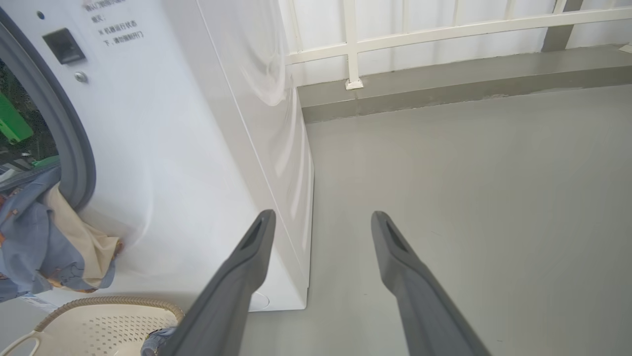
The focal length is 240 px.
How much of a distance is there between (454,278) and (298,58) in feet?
2.53

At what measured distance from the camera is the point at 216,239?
0.28 meters

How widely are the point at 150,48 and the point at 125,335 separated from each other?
49.3 cm

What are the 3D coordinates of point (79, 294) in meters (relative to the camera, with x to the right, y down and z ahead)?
(-0.407, 0.198, 0.399)

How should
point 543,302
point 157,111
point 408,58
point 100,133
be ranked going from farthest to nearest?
point 408,58
point 543,302
point 100,133
point 157,111

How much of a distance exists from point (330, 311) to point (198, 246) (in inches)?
10.25

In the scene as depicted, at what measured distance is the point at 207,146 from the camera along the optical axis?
0.19 m

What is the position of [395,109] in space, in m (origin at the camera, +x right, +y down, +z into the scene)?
(0.307, -0.268, 0.920)

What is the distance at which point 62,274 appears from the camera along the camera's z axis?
246 millimetres

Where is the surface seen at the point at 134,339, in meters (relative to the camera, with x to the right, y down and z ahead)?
(-0.316, 0.278, 0.409)

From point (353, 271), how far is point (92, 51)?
469mm

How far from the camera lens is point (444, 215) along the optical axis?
1.733ft

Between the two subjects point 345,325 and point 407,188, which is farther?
point 407,188

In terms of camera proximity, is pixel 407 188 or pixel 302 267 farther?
pixel 407 188

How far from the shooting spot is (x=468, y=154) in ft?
2.19

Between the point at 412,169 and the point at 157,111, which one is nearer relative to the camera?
the point at 157,111

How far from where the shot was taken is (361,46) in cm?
81.9

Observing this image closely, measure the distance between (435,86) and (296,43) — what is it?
1.697 ft

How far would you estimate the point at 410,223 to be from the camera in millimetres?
531

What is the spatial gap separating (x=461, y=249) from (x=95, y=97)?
56.9 centimetres

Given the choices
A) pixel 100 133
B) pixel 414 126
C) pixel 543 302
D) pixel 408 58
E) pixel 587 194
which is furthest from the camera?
pixel 408 58

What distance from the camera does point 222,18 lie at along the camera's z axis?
20.1cm

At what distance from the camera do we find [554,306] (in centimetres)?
35.7
